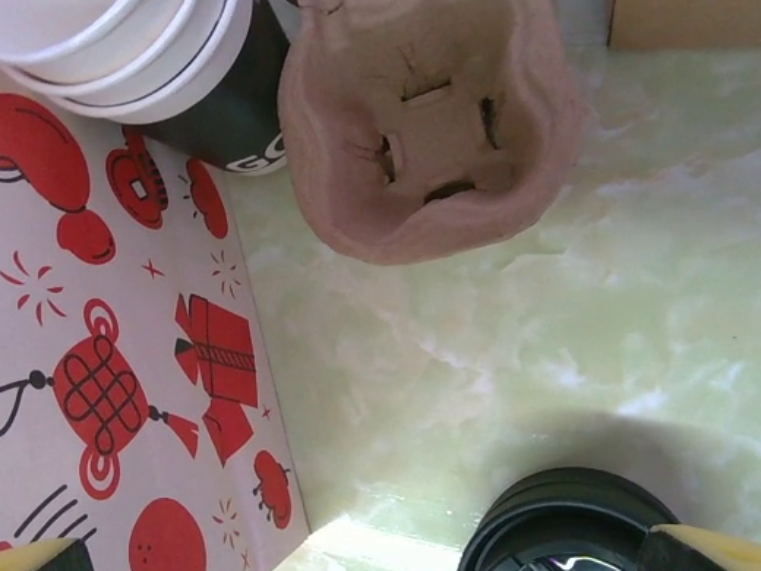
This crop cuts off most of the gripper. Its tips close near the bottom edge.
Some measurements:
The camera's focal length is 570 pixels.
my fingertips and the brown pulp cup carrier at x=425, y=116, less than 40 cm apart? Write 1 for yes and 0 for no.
1
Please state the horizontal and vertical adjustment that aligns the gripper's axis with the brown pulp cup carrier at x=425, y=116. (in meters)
0.028 m to the right, 0.055 m up.
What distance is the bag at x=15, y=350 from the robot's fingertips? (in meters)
0.121 m.
